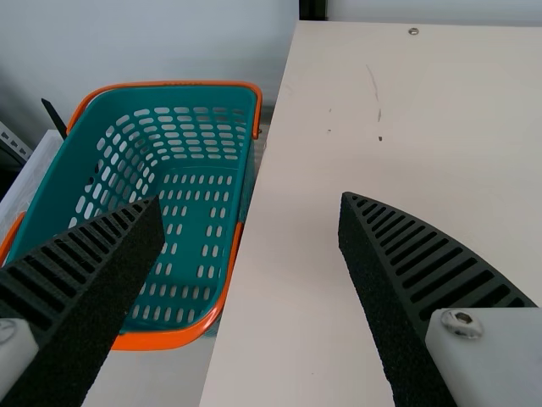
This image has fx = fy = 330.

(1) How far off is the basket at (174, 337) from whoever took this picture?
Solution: It's about 31.6 cm away.
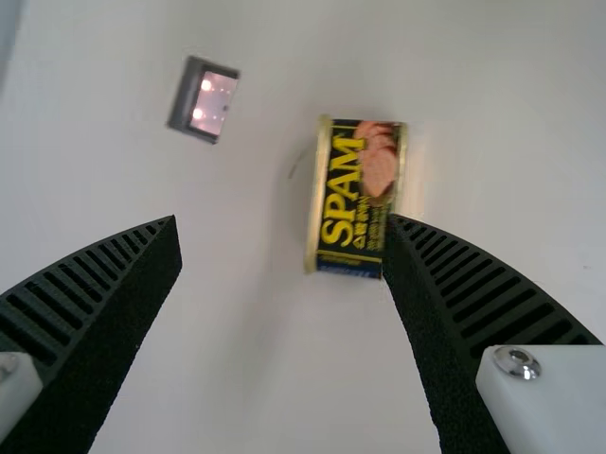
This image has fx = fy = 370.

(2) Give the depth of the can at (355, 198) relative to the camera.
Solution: I'd estimate 21.4 cm.
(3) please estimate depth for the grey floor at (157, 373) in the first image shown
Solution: The camera is 46.3 cm from the grey floor at (157, 373) in the first image shown.
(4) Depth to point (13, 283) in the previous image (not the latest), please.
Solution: It's roughly 7.9 cm from the lens.
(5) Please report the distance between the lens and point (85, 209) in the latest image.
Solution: About 34.2 cm.
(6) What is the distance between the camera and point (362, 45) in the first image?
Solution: That's 46.2 cm.
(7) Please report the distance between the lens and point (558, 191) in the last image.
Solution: Close to 23.0 cm.
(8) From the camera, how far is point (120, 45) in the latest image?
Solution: Around 32.8 cm.
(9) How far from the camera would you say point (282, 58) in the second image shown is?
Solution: It's roughly 28.2 cm from the lens.
